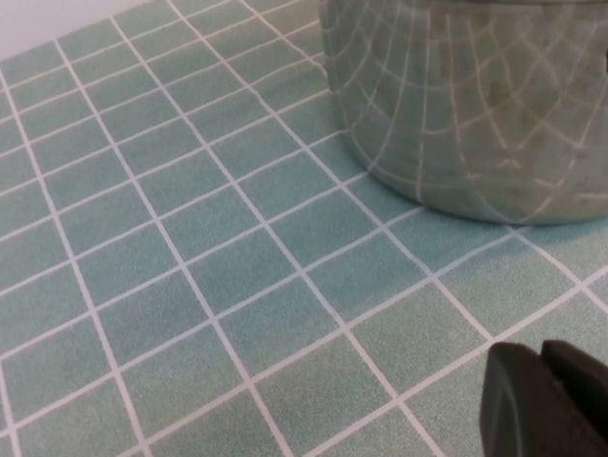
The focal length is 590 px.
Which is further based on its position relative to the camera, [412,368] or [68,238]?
[68,238]

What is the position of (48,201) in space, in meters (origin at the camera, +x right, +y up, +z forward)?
(-0.160, 0.017, 0.371)

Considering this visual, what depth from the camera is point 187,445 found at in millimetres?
249

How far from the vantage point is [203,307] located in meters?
0.298

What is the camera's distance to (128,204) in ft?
1.180

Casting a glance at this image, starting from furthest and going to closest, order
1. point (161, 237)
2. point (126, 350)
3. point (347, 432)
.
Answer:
point (161, 237) > point (126, 350) > point (347, 432)

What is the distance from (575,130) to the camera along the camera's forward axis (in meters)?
0.252

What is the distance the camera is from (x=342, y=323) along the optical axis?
0.281m

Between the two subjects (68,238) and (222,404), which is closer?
(222,404)

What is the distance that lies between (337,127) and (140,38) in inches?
8.49

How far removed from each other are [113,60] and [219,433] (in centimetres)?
33.9

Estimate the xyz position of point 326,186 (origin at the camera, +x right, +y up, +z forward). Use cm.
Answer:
(1.4, 2.5, 34.7)

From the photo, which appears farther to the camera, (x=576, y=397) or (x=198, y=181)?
(x=198, y=181)

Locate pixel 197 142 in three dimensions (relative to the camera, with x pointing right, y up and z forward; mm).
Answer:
(-70, 57, 393)

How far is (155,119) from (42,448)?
23.5 centimetres

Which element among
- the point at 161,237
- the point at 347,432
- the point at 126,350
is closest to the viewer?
the point at 347,432

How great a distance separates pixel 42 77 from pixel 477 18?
37.1cm

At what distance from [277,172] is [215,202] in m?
0.042

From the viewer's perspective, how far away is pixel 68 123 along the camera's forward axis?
1.399 ft

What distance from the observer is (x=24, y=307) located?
0.313 meters

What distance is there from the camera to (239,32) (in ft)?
1.585

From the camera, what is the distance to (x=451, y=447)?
236mm

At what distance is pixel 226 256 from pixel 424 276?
106mm
